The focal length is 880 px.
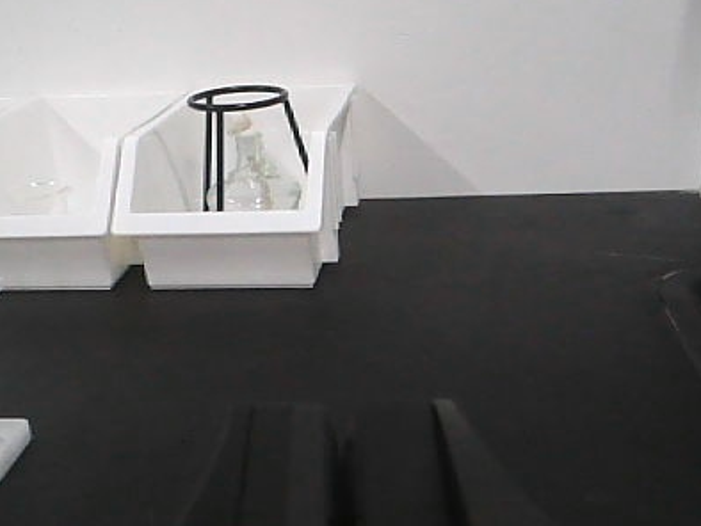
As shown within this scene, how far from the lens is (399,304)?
63.1 cm

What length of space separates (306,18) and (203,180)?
180 mm

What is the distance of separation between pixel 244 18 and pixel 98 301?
0.31 metres

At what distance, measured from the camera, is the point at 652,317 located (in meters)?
0.59

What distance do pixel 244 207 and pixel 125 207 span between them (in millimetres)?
99

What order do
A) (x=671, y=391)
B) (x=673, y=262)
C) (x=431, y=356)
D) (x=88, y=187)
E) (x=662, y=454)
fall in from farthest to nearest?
(x=88, y=187), (x=673, y=262), (x=431, y=356), (x=671, y=391), (x=662, y=454)

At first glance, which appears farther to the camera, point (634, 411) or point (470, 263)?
point (470, 263)

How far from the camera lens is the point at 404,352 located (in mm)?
564

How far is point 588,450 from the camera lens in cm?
45.6

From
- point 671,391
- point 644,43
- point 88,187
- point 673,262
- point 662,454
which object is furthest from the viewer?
point 88,187

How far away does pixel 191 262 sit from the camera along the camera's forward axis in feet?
2.18

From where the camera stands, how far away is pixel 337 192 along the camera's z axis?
726 mm

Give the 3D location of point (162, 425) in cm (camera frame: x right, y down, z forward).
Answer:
(-10.6, 9.2, 50.3)

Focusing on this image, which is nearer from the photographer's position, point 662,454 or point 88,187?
point 662,454

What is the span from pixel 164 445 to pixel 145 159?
272mm

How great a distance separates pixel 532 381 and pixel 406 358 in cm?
8.0

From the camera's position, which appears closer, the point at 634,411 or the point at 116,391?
the point at 634,411

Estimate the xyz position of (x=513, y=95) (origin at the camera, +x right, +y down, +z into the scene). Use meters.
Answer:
(0.149, -0.155, 0.808)

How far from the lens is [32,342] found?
61.2 centimetres

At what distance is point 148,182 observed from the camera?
0.68m

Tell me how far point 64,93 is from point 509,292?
0.49 m

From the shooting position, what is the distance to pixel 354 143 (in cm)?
84.1

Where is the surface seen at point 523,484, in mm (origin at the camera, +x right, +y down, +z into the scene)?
(83, 107, 432)
